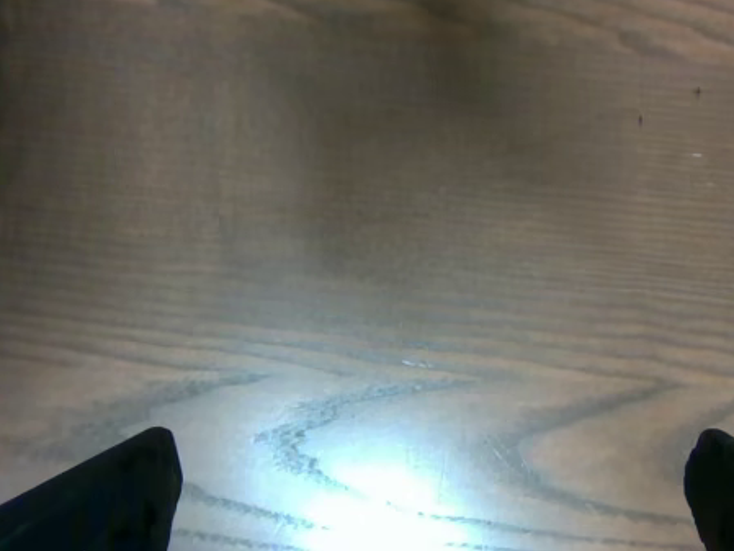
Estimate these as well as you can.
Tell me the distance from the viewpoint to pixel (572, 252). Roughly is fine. Around 28 cm.
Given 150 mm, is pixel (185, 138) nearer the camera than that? No.
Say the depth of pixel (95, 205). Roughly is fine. Around 28 cm.
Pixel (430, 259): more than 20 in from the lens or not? No.
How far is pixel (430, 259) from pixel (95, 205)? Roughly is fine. Around 17 cm.
